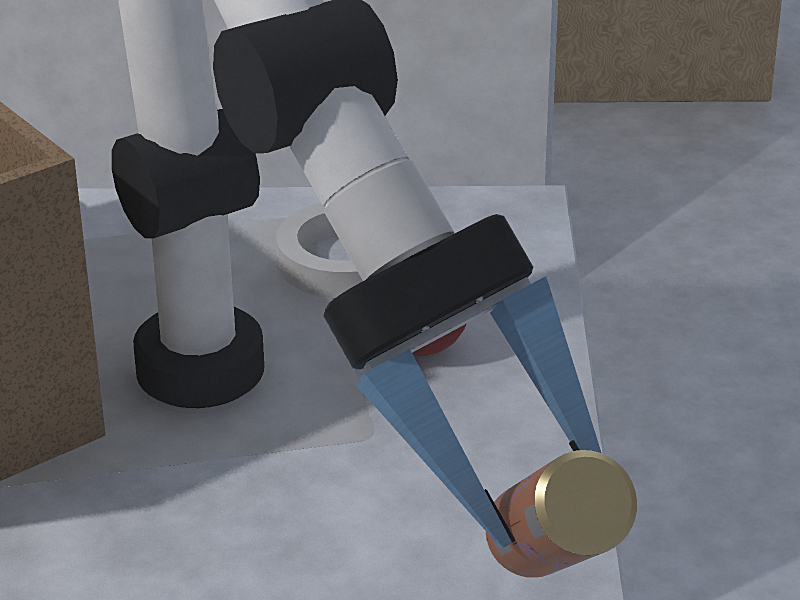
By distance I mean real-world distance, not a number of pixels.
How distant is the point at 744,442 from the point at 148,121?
1756 mm

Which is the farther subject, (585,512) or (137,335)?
(137,335)

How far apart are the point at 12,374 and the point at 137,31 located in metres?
0.239

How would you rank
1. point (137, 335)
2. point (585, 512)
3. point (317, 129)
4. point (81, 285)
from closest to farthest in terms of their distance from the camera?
1. point (585, 512)
2. point (317, 129)
3. point (81, 285)
4. point (137, 335)

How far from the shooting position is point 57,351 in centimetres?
129.6

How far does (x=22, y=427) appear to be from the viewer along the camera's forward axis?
4.287 ft

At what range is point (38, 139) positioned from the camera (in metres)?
1.257

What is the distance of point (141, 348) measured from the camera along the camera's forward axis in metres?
1.384

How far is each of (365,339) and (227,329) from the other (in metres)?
0.367

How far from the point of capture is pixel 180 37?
1.257 metres

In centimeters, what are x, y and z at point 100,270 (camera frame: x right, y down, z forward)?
(-23.5, -2.3, 153.5)

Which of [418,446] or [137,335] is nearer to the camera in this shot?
[418,446]

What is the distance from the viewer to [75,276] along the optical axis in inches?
50.31

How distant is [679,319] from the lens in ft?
10.326

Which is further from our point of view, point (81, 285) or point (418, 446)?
point (81, 285)

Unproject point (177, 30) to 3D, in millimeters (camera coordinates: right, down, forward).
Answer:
(-143, -173, 1255)

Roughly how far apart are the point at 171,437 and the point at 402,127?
2.369 feet

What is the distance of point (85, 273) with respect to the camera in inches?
50.47

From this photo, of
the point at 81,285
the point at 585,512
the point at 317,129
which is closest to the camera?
the point at 585,512

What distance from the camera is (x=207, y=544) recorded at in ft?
4.132

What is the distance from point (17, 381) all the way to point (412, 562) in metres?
0.287

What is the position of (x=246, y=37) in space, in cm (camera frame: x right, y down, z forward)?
(-8.2, -13.9, 103.8)

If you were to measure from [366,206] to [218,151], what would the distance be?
0.285 metres
